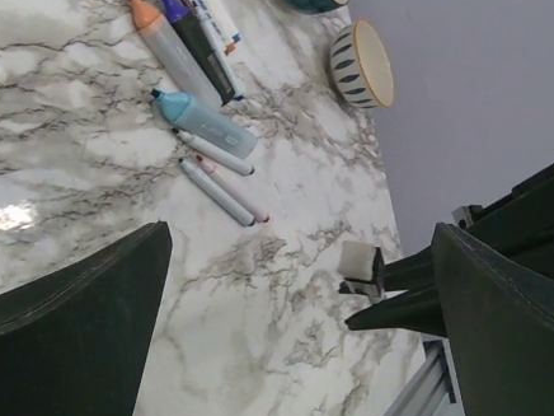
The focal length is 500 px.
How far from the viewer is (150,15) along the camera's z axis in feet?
1.10

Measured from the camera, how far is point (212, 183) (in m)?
0.37

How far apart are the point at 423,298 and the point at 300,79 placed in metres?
0.37

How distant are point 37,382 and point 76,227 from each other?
20.2 cm

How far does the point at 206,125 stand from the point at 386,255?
0.37 meters

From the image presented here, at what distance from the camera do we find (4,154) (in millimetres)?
251

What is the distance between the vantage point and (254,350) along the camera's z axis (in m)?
0.38

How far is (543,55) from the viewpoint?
2.025 ft

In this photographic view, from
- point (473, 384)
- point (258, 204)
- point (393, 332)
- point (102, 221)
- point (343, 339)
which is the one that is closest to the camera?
point (473, 384)

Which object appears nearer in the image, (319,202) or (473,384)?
(473,384)

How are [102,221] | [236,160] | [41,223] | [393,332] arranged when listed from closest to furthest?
[41,223]
[102,221]
[236,160]
[393,332]

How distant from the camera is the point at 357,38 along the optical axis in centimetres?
56.1

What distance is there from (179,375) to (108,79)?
7.39 inches

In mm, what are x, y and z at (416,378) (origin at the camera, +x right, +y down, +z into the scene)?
(180, 220, 643)

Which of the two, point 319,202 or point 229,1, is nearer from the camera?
point 229,1

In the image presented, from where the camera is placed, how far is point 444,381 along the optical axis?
729 mm

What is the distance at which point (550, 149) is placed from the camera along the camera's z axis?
24.48 inches

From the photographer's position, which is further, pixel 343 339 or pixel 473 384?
pixel 343 339

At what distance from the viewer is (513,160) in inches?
25.49

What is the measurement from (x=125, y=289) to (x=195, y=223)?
0.23 meters

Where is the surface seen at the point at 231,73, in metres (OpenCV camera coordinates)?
(-0.036, -0.110, 0.404)

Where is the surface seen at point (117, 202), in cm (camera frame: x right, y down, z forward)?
(-9.3, -0.4, 30.3)

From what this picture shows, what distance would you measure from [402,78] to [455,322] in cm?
64.9
